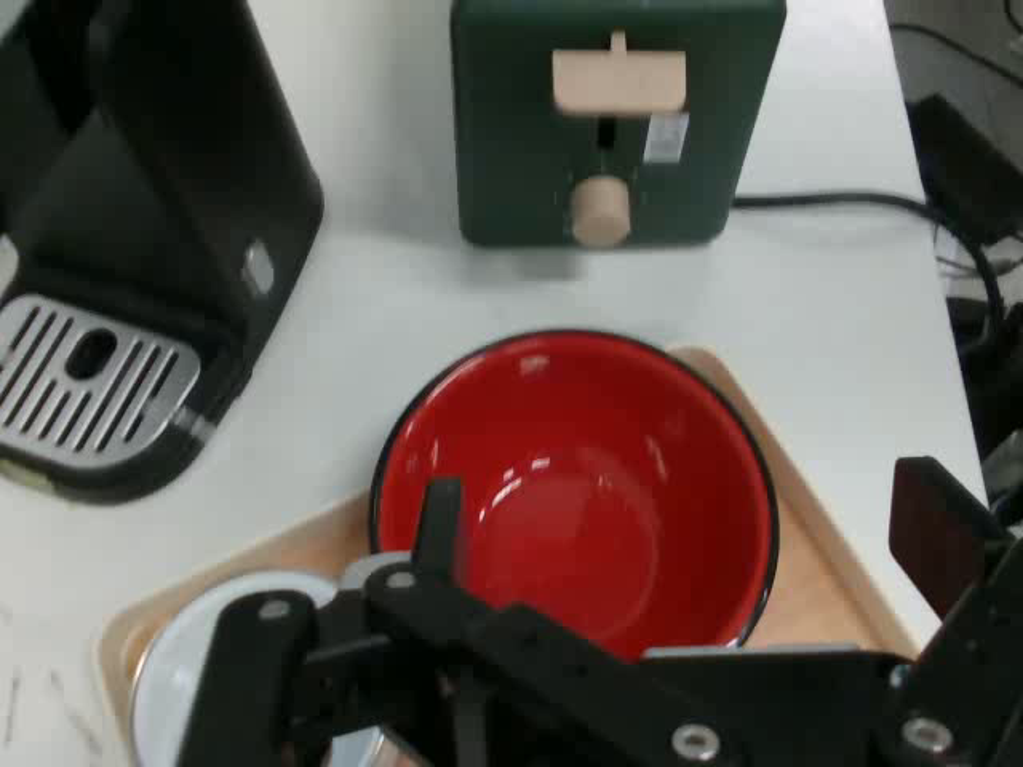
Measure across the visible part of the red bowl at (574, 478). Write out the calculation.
Physical size ~ 15.2 cm
Edge pixels: (408, 410), (775, 556)
Apparent size = sqrt((775 - 408)**2 + (556 - 410)**2) = 395 px
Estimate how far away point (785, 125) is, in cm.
52.9
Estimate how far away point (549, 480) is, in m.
0.425
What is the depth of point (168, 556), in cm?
42.3
